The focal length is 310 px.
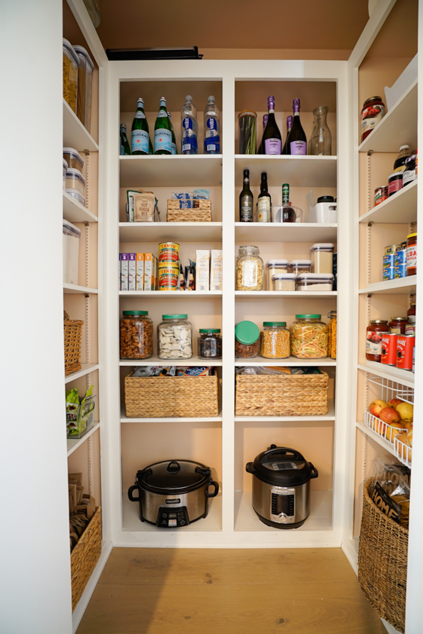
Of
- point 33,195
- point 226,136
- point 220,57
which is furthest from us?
point 220,57

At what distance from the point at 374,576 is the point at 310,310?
1.20 meters

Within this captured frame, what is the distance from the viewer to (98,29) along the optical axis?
166 cm

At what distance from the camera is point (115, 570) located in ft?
4.59

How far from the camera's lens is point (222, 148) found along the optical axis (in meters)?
1.54

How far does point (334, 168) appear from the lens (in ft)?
5.22

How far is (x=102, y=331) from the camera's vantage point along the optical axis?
1.47 m

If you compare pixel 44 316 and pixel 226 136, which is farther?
pixel 226 136

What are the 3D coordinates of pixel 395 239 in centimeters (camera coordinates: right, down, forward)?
(86, -36, 146)

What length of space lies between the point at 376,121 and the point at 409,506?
1516mm

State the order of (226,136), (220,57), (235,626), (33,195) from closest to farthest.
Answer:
(33,195) < (235,626) < (226,136) < (220,57)

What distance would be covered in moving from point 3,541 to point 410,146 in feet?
6.41

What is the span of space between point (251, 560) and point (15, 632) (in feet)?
3.55

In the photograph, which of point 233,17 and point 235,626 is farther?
point 233,17

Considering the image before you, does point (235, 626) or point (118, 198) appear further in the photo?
point (118, 198)

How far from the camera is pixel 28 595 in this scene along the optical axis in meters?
0.71

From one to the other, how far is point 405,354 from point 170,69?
1.62 meters

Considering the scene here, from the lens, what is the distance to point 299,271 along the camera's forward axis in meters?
1.60

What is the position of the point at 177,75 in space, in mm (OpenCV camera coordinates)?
(-159, -1141, 1468)

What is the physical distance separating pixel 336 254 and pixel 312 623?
153 centimetres

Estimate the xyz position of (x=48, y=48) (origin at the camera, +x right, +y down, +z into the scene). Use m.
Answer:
(-0.40, -0.66, 0.77)

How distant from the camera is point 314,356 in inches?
62.1

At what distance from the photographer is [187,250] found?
1825 mm
